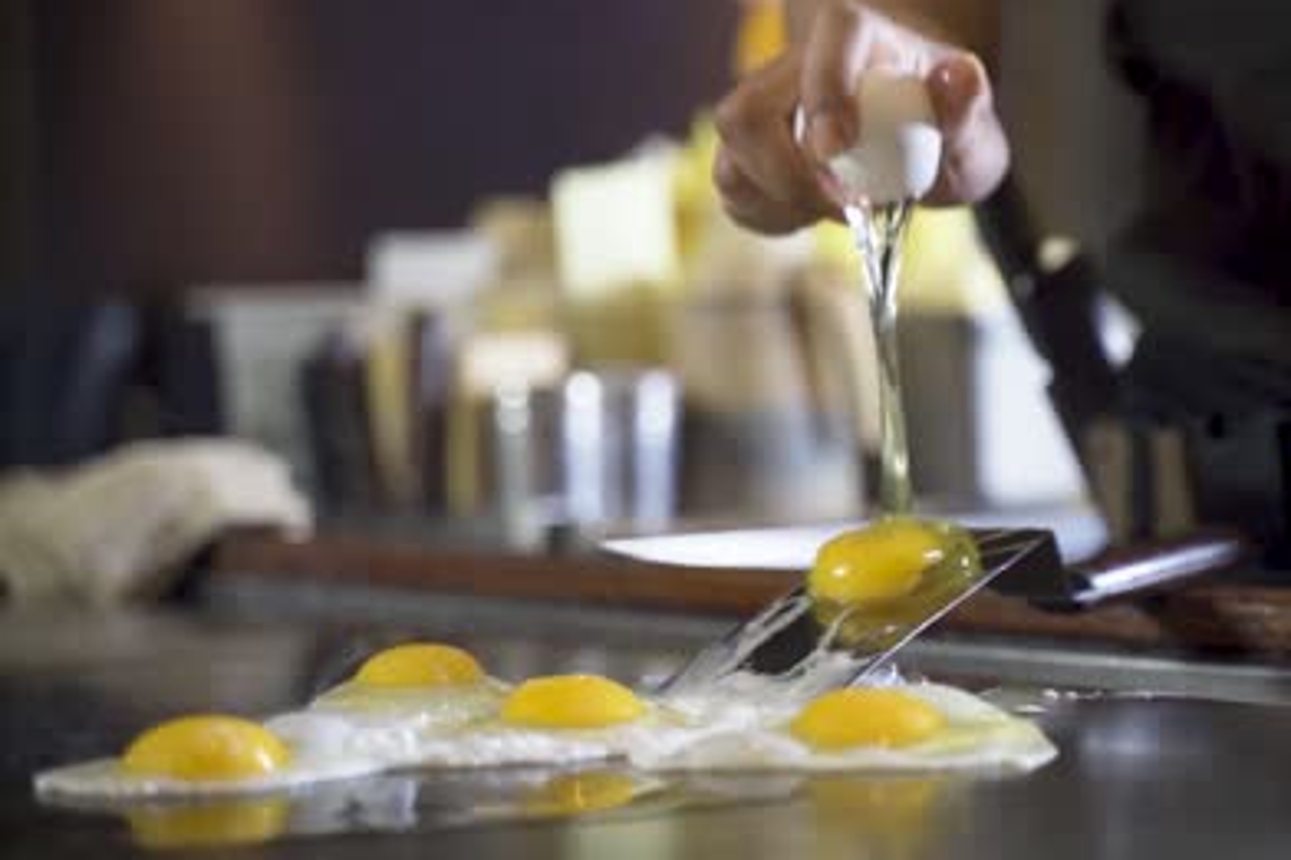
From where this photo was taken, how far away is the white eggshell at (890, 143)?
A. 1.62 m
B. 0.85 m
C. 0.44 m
A
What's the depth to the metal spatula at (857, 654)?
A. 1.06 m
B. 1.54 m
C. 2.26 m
B
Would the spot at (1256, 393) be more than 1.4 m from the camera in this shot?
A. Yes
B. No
A
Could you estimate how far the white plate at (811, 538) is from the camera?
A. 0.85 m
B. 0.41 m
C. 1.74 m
C
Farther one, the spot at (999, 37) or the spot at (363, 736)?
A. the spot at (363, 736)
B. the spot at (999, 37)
B
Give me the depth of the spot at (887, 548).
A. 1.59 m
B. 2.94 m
A
